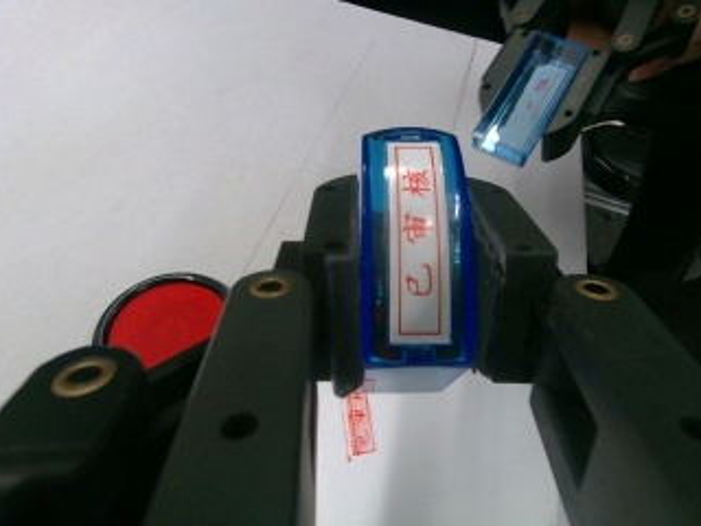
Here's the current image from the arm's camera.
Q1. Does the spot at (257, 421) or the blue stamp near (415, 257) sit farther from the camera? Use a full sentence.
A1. Of the spot at (257, 421) and the blue stamp near (415, 257), the one farther from the camera is the blue stamp near (415, 257).

